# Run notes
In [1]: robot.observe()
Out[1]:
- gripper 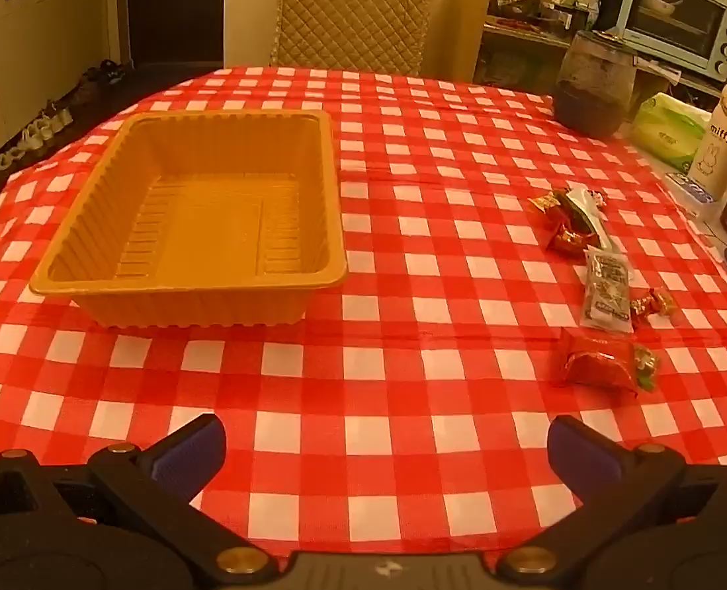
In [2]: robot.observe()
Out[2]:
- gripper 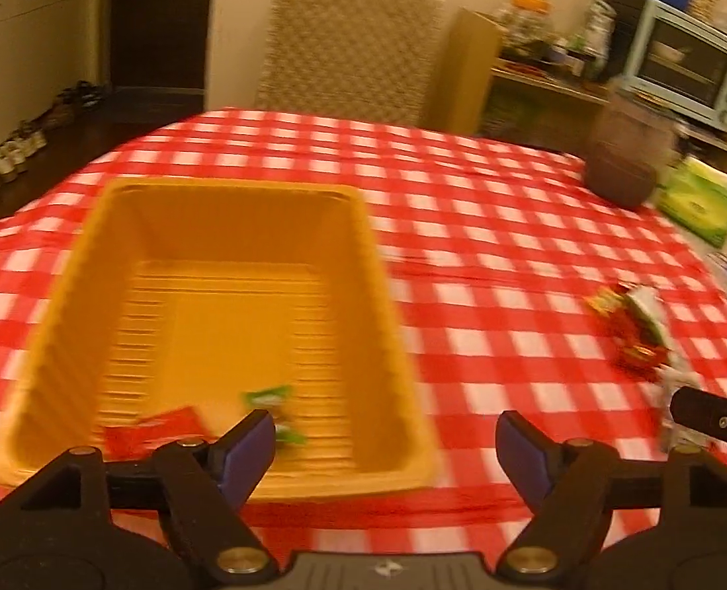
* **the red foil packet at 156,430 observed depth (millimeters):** 244
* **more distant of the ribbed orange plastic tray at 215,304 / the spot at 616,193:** spot at 616,193
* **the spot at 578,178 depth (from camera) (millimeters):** 712
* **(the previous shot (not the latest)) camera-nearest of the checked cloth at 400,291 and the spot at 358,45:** checked cloth at 400,291
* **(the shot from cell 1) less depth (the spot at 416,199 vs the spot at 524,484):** spot at 524,484
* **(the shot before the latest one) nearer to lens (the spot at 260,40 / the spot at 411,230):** spot at 411,230
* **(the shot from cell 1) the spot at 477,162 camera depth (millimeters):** 588
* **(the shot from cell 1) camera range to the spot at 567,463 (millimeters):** 118
